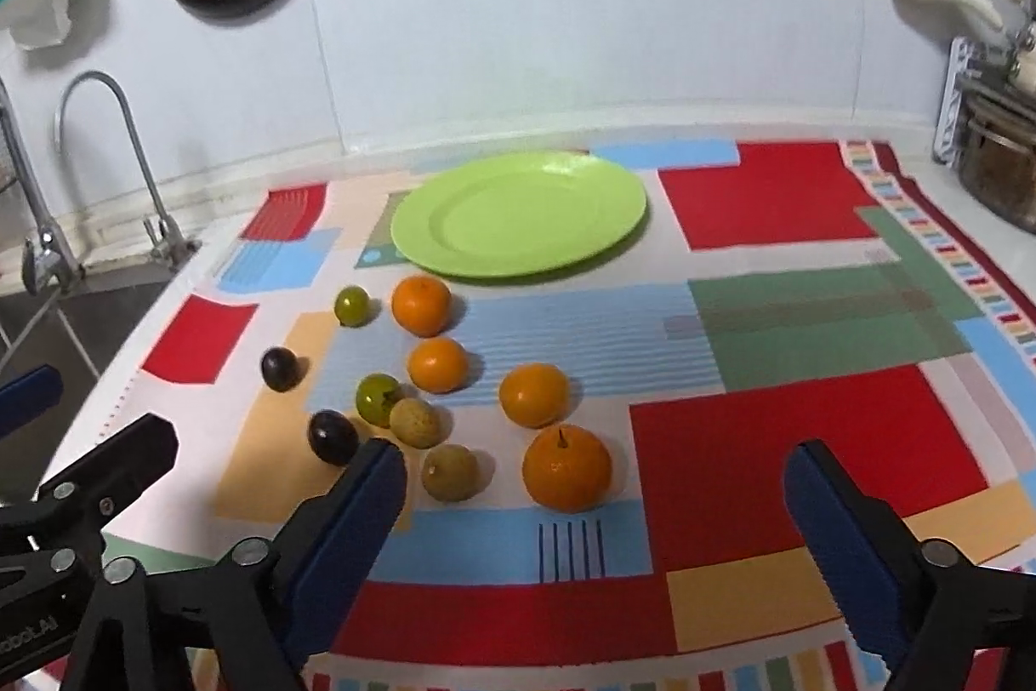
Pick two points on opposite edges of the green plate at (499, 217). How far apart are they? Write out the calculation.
Actual size ≈ 21.4 cm
Opposite edges: (391, 229), (646, 200)
Size in the image = √((646 − 391)² + (229 − 200)²) = 257 px
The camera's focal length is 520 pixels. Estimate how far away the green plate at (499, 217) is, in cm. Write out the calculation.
Depth = focal length × actual size / size in the image = 520 × 21.4 / 257 = 43.3 cm
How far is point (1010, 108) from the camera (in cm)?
38.7
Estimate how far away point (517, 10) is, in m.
0.452
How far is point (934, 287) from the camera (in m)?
0.345
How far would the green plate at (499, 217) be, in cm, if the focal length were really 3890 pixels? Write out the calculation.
Depth = focal length × actual size / size in the image = 3890 × 21.4 / 257 = 323.9 cm
